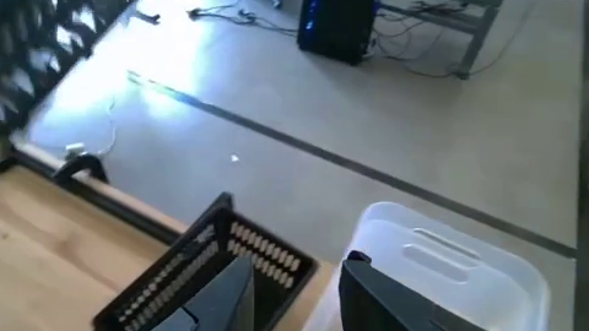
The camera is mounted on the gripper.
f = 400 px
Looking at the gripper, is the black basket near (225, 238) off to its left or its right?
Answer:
Hmm, left.
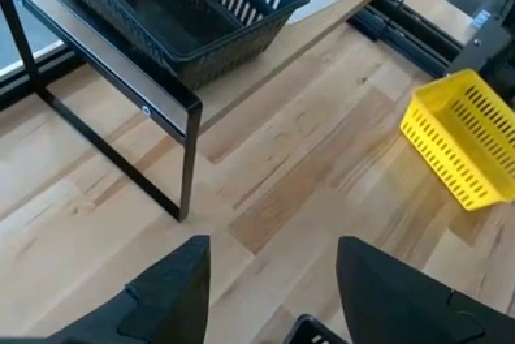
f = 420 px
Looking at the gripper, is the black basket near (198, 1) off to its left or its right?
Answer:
Hmm, left.
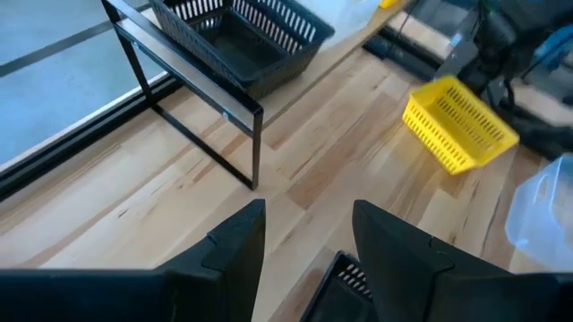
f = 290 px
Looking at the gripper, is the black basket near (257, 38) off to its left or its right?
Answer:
Hmm, left.
